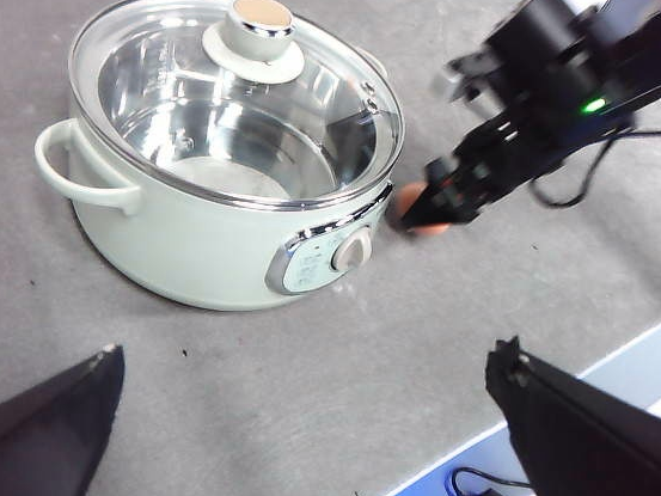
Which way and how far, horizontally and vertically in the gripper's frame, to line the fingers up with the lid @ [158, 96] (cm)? Left 12.4cm / up 3.5cm
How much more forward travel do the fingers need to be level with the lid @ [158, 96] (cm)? ~35.1cm
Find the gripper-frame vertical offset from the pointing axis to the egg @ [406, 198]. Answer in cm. Down 6.6cm
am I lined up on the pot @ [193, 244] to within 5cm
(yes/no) No
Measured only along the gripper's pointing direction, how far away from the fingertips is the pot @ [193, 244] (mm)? ~214mm
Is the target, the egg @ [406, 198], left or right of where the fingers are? Right
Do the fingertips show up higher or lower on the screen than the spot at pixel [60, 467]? Higher
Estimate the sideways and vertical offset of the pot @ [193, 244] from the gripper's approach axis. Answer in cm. Left 7.5cm / down 4.6cm
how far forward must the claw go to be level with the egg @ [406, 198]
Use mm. ~400mm
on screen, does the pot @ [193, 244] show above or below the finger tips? Above
